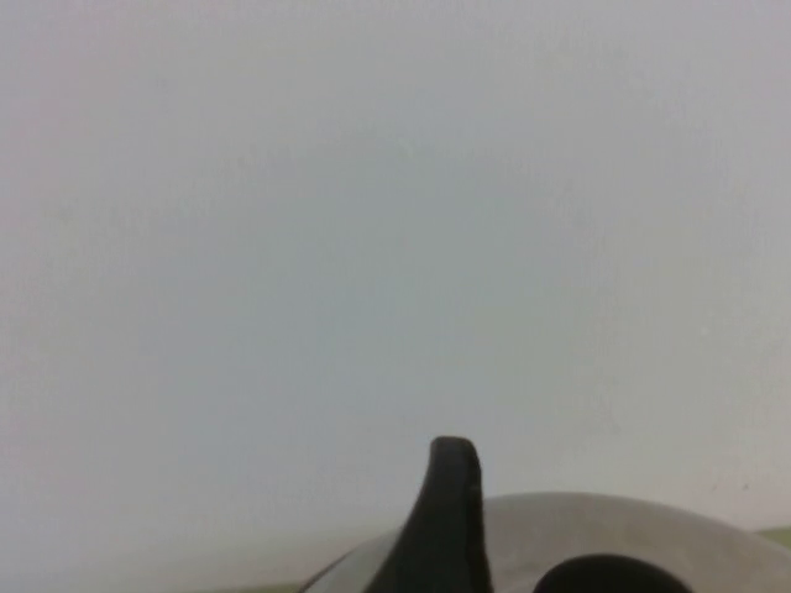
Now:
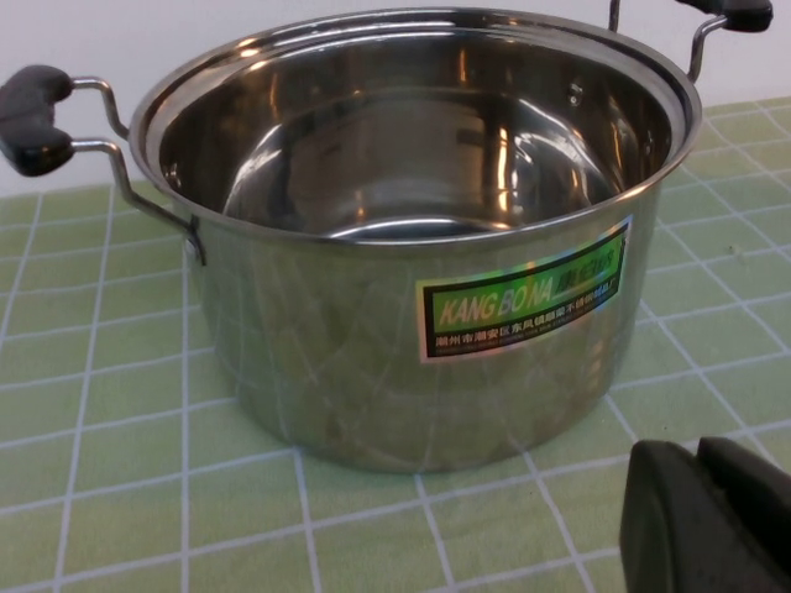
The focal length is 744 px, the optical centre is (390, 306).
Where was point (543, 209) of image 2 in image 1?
out of view
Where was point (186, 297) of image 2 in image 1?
out of view
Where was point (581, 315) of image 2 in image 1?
out of view
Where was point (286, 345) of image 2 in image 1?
out of view
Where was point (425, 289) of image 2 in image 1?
out of view
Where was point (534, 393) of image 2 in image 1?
out of view
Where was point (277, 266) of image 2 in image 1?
out of view
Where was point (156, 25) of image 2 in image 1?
[225, 468]
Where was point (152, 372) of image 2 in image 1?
out of view
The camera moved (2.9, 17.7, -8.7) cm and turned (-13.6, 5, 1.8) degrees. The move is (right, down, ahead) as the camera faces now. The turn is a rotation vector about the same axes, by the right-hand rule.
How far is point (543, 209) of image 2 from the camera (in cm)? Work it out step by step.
Same point in image 1: out of view, so can't triangulate
Depth by eye ≈ 42.4 cm
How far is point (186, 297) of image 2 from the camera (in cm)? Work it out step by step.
Same point in image 1: out of view, so can't triangulate
Depth by eye ≈ 42.9 cm
